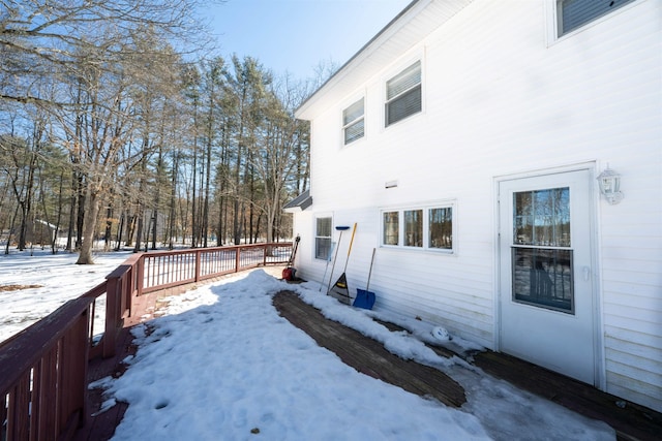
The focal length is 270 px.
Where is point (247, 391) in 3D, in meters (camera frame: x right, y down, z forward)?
(-0.76, 1.56, 2.42)

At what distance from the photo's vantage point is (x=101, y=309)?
16.3ft

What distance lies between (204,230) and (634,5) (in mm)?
21327

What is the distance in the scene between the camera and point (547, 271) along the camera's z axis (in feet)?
9.77

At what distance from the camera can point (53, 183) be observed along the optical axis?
19.6 m

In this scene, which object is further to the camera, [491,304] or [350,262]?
[350,262]

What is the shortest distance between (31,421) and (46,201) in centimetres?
3189

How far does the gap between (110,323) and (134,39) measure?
426 centimetres

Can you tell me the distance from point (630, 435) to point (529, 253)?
167 cm

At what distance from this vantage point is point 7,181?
18.0 metres

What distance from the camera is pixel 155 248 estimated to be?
1912 cm

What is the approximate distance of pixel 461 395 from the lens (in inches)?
97.4

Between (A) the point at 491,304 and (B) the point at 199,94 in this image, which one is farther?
(B) the point at 199,94

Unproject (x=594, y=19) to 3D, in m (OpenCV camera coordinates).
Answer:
(2.72, -2.08, 2.75)

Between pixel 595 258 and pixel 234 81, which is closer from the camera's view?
pixel 595 258

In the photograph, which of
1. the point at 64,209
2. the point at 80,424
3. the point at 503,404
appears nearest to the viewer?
the point at 80,424

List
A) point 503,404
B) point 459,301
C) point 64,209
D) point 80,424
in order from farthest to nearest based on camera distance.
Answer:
point 64,209 → point 459,301 → point 503,404 → point 80,424

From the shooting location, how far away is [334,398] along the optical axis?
2357 mm

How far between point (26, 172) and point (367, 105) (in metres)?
23.5

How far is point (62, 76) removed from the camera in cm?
484

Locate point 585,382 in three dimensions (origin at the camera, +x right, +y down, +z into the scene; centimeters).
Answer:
(252, 160, 262)

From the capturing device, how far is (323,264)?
6.91 m

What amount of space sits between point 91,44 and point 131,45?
0.55 m
